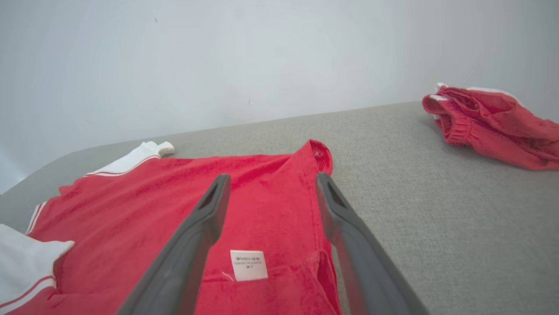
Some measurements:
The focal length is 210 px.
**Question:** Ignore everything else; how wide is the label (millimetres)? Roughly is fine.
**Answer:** Approx. 25 mm.

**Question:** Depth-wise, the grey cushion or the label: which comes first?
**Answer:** The label.

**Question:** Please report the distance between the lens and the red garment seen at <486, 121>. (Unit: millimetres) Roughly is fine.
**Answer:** Approx. 229 mm.

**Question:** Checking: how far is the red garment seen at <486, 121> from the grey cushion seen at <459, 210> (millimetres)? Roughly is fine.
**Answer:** Approx. 114 mm.

